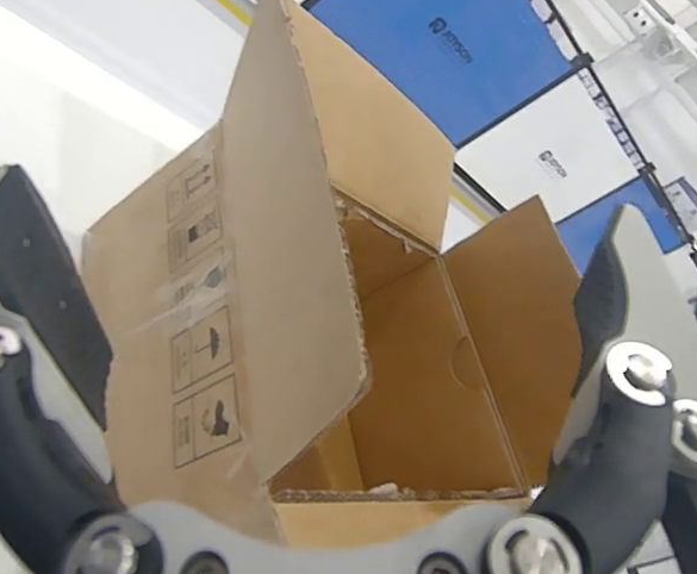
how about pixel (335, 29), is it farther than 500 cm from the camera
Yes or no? no
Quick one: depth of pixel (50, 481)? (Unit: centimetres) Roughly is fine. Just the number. 7
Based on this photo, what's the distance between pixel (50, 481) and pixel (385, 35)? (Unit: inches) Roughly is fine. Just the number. 117
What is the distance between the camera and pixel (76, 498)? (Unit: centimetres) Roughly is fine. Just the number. 7
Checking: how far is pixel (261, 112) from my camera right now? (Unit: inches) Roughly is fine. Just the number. 11
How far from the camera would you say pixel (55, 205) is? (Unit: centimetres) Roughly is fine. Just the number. 43
